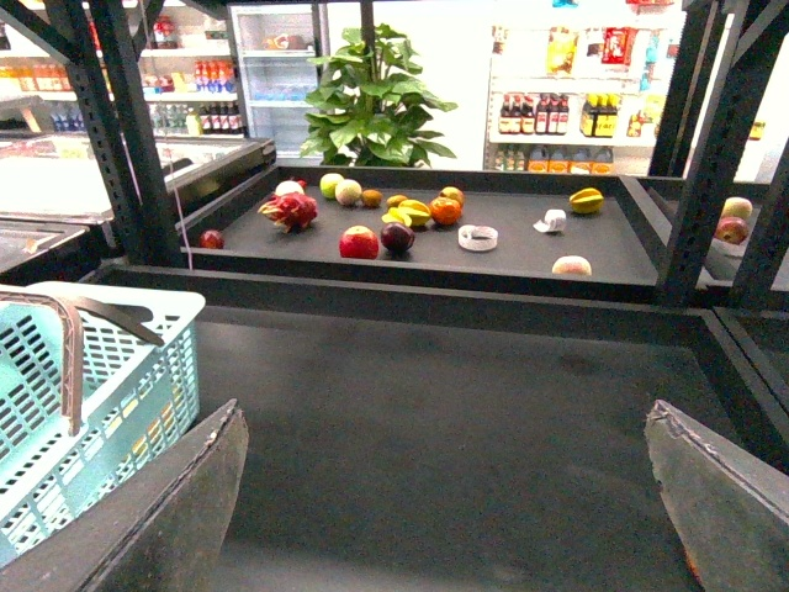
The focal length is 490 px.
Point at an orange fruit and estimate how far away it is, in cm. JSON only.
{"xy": [445, 210], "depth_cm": 130.9}
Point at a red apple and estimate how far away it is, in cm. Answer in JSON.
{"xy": [358, 241], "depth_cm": 111.1}
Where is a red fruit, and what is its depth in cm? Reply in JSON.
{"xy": [291, 210], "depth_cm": 126.7}
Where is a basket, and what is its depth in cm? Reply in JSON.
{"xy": [86, 418], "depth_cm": 42.5}
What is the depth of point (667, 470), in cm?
9.1
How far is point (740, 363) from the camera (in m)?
0.724
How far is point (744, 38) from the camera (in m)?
0.637
